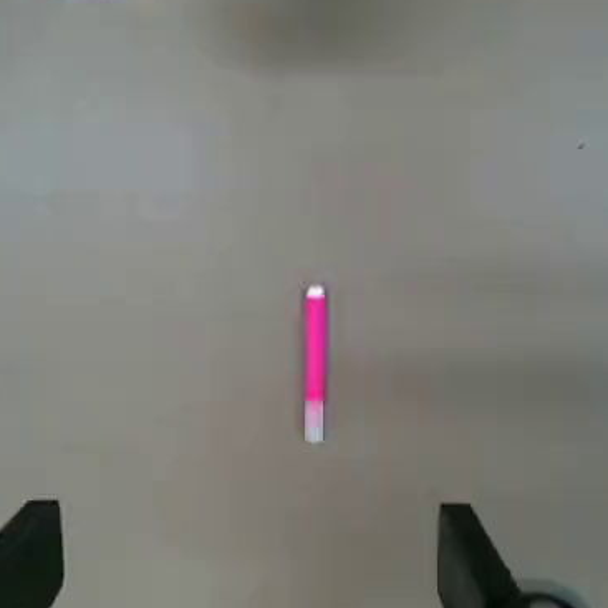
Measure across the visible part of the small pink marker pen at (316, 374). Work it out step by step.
Real size ~ 13.5 cm
Endpoints: (316, 285), (316, 443)
Apparent size = 443 - 285 = 158 px
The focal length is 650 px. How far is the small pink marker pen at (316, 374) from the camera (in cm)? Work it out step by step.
Distance from the camera = focal length * real size / apparent size = 650 * 13.5 / 158 = 55.5 cm
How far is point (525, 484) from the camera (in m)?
0.563
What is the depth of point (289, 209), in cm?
53.6
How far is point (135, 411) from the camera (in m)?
0.564
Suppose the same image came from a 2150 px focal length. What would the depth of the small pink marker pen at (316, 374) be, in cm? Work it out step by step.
Distance from the camera = focal length * real size / apparent size = 2150 * 13.5 / 158 = 183.7 cm
